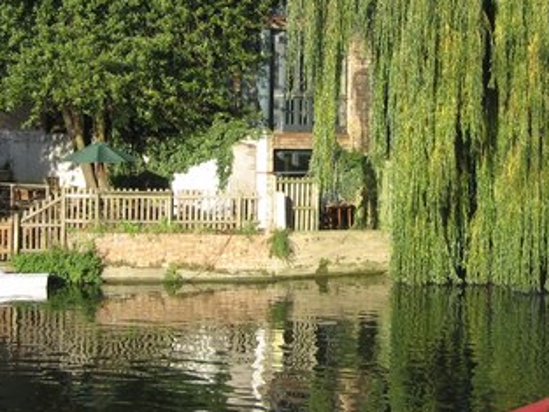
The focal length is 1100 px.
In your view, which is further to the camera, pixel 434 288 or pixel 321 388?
pixel 434 288

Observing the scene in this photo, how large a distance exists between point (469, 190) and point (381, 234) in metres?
4.63

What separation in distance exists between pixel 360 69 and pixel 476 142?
6.21 m

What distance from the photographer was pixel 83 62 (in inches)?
1039

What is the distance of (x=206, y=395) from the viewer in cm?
1472

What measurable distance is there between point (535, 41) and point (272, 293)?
314 inches

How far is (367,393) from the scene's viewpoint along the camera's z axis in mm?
15088

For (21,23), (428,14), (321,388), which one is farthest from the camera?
(21,23)

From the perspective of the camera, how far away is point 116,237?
2577 cm

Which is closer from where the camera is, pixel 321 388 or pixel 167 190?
pixel 321 388

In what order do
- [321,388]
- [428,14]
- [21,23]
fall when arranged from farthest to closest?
[21,23]
[428,14]
[321,388]

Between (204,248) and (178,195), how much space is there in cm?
151

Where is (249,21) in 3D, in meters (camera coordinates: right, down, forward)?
(-0.67, -5.00, 29.48)

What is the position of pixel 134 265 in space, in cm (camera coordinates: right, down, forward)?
(-329, 139, 2576)

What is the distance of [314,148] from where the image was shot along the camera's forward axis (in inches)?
1013

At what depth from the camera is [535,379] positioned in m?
16.1

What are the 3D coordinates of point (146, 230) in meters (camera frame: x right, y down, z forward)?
(-3.04, 0.58, 26.00)

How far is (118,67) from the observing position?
2686 cm

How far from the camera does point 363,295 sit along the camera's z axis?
80.2ft

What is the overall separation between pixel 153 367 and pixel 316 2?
10.8 metres

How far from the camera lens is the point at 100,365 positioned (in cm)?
1649

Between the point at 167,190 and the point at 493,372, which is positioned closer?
the point at 493,372

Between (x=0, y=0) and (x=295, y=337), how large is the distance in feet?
42.5
